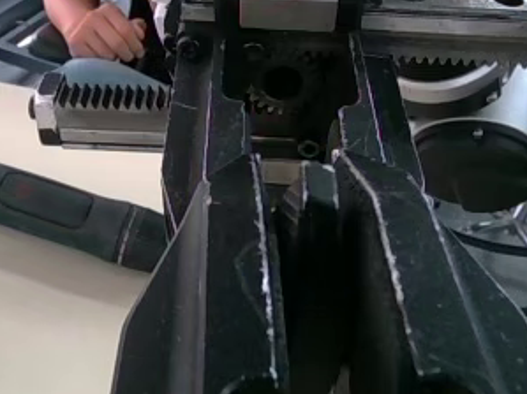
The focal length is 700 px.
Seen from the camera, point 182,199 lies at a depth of 11.0 centimetres.
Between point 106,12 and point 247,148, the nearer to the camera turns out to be point 247,148.
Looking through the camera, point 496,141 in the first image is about 30.5 centimetres away.
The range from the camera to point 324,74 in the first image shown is 13.4 centimetres.
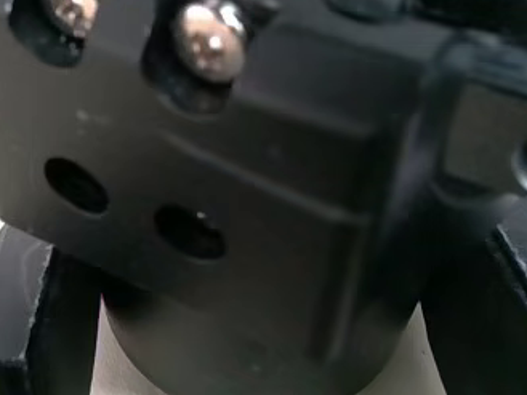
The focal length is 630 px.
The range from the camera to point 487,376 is 7.2 centimetres.
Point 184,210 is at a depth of 5.2 centimetres.
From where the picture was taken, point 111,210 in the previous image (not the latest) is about 44.0 centimetres away.
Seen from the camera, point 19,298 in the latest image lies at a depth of 6.3 centimetres.
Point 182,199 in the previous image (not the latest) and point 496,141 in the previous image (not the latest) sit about 22.7 centimetres from each other.
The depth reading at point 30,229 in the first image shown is 43.7 centimetres.
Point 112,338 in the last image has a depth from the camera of 9.3 centimetres.
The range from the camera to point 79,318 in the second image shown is 7.4 centimetres.
